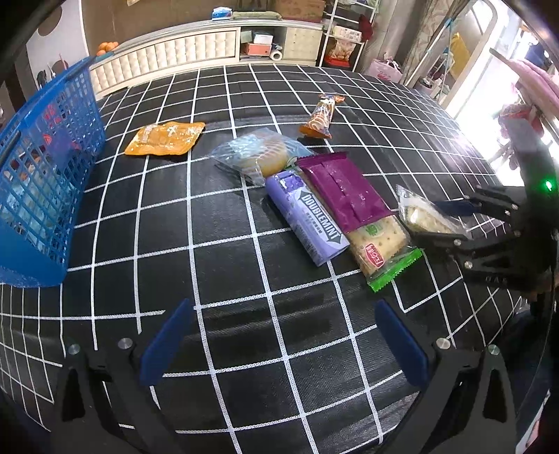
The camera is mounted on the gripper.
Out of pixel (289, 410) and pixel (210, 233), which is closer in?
pixel (289, 410)
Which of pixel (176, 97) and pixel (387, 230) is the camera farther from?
pixel (176, 97)
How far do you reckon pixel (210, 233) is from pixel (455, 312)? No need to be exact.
around 23 cm
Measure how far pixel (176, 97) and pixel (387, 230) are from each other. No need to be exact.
around 32 cm
